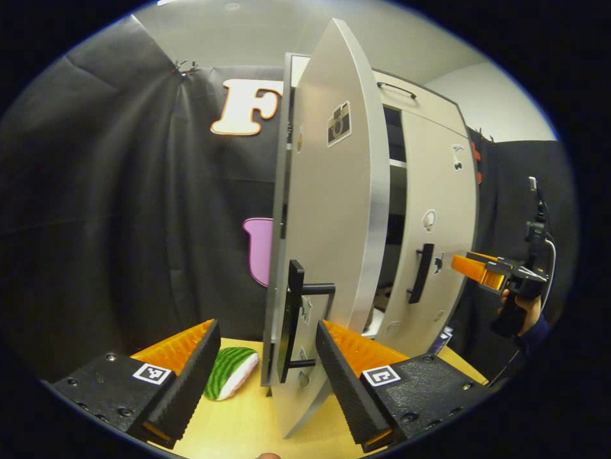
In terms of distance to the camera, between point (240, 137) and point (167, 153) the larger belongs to point (240, 137).
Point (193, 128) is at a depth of 640 millimeters.
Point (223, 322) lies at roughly 751 millimeters from the camera.
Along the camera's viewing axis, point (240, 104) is 670 millimeters out.
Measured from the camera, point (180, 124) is 602 millimeters away.
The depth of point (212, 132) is 664 millimeters.
